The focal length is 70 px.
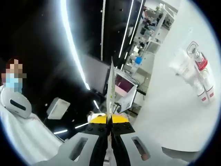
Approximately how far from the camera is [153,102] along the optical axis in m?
0.45

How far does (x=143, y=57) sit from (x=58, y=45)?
9.510 ft

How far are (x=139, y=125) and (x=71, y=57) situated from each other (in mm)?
2482

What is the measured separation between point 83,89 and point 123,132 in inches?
144.08

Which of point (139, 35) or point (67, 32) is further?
point (139, 35)

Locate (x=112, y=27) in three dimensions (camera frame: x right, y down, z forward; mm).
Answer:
(168, -2812, 2882)

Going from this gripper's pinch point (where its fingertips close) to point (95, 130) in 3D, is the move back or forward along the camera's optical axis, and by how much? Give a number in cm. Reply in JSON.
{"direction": "back", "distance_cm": 6.0}

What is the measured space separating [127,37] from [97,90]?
14.329 feet

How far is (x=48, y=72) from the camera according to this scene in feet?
5.08

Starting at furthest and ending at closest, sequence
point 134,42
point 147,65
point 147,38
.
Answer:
point 134,42 > point 147,38 > point 147,65

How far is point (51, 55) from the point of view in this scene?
1.43 metres

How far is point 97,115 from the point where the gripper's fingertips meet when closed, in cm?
16.2

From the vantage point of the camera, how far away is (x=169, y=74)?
1.267 feet

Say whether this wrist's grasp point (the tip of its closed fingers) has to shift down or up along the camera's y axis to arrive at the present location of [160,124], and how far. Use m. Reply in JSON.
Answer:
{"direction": "down", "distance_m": 0.145}

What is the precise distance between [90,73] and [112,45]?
361.3cm

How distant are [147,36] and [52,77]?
468.2cm

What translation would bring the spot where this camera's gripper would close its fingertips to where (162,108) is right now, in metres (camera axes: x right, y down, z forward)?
(0.280, 0.085, 0.184)

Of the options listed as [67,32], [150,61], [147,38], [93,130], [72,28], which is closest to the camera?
[93,130]

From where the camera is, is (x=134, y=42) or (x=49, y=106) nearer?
(x=49, y=106)

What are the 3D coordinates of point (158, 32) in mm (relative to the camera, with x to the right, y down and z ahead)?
(1474, -1517, 1419)

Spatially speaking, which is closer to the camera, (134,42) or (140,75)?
(140,75)

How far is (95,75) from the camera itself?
82.5 cm

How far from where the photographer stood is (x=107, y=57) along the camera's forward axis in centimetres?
416.6

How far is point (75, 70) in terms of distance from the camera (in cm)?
253.6

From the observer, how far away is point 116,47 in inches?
164.62

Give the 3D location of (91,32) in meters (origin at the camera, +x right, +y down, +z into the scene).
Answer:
(-0.665, -1.880, 2.170)

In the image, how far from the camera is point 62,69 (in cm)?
200.0
